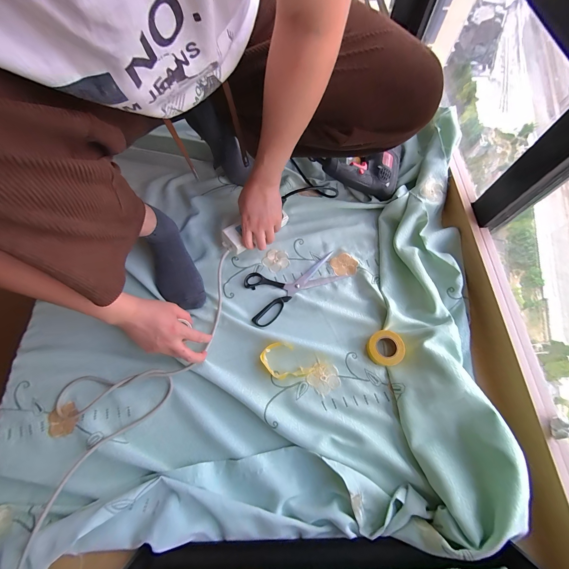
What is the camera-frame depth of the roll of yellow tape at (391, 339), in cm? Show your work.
Opposite edges: (366, 347), (405, 347)
Actual size parallel to the image plane ≈ 7.9 cm
Size in pixels = 405 - 366 = 39 px
Focal length ≈ 260 px
Distance = focal length * actual size / size in pixels = 260 * 7.9 / 39 = 52.7 cm
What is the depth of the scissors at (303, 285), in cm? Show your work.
Opposite edges: (260, 328), (348, 274)
Actual size parallel to the image plane ≈ 23.1 cm
Size in pixels = sqrt((348 - 260)^2 + (328 - 274)^2) = 103 px
Distance = focal length * actual size / size in pixels = 260 * 23.1 / 103 = 58.3 cm
